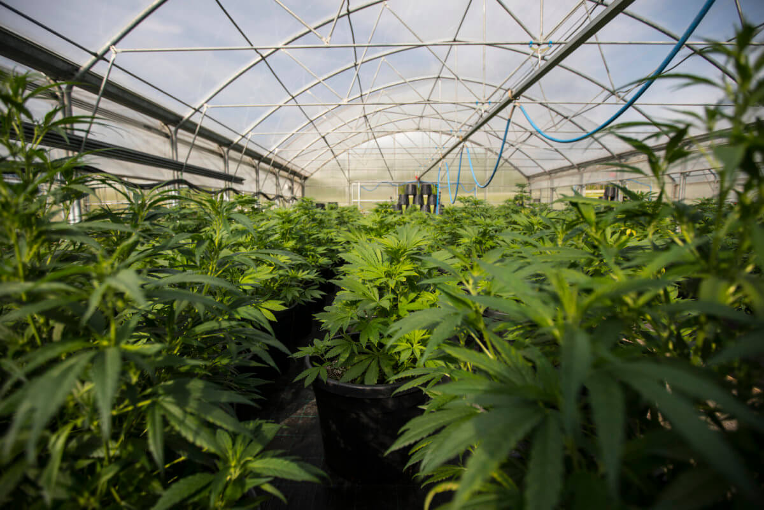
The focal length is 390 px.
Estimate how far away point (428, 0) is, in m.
4.444
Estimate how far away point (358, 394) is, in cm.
128.0
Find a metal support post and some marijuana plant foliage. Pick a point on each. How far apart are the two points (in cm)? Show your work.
Metal support post: pixel (68, 112), depth ≈ 319.0 cm
Marijuana plant foliage: pixel (374, 310), depth ≈ 138.9 cm
Difference in the image plane ≈ 291.3 cm
Depth difference = 319.0 − 138.9 = 180.1 cm
Total distance = √(difference in the image plane² + depth difference²) = √(291.3² + 180.1²) = 342.5 cm
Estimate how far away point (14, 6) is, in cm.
266.0
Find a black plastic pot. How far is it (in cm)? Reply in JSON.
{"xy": [363, 428], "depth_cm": 132.0}
